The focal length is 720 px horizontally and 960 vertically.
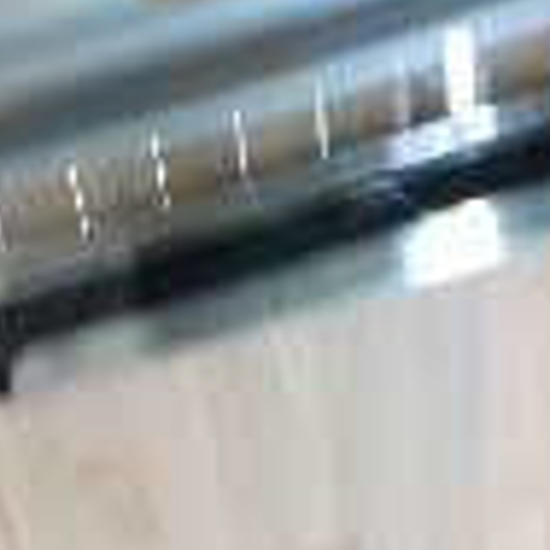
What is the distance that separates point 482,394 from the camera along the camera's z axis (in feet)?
1.098

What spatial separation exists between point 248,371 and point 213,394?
0.018 metres

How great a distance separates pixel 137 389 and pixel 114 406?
0.012 m

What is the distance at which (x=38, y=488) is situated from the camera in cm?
32.2

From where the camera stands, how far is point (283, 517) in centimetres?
34.9

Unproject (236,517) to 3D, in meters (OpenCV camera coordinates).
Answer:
(-0.018, 0.087, 0.345)

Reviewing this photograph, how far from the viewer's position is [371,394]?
0.326 metres

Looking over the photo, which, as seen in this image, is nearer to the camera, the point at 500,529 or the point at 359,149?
the point at 359,149

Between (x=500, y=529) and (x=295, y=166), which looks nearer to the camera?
(x=295, y=166)

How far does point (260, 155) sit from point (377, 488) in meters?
0.150

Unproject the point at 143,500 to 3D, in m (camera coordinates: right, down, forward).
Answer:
(-0.061, 0.078, 0.333)

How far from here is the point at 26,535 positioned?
1.086 ft

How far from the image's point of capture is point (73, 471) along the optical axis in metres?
0.320

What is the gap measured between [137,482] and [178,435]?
27mm

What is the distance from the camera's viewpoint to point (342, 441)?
33.5 cm

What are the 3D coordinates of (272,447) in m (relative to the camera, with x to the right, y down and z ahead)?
(-0.001, 0.060, 0.331)

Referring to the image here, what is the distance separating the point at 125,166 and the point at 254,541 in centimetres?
16.3

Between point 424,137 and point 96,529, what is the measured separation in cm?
19.9

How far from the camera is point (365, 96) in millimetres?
260

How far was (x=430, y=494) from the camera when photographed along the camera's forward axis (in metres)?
0.356
